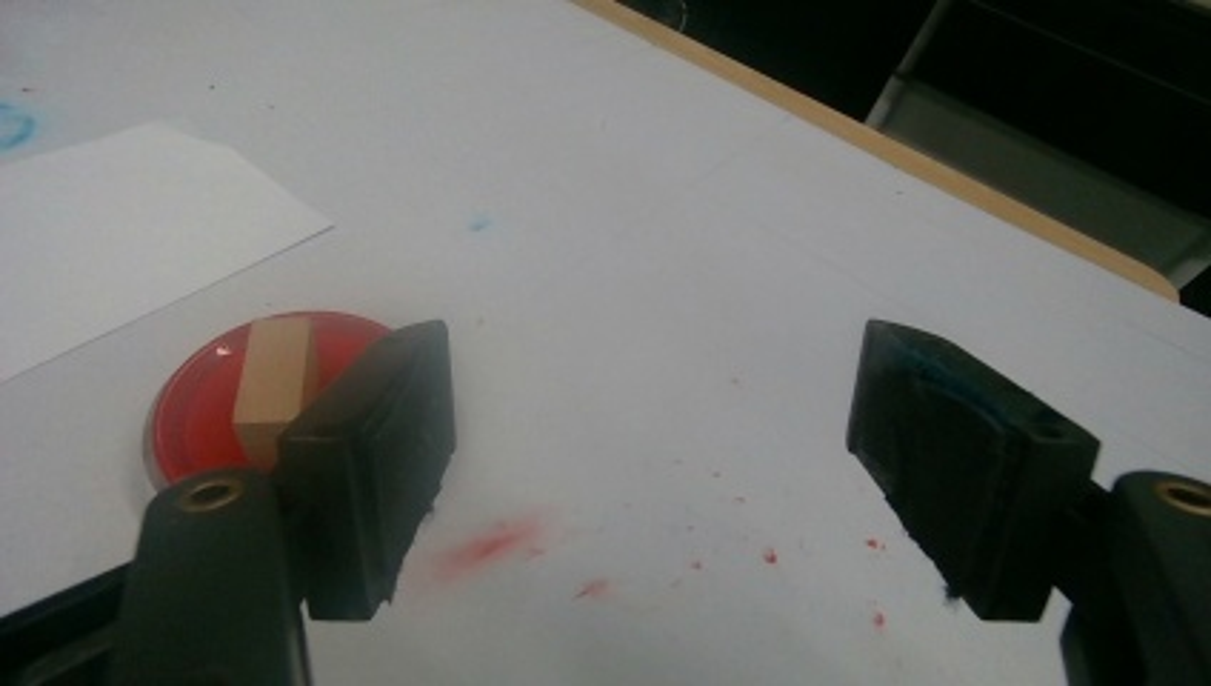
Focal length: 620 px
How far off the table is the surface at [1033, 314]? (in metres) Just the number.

0.000

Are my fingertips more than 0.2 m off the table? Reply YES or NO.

NO

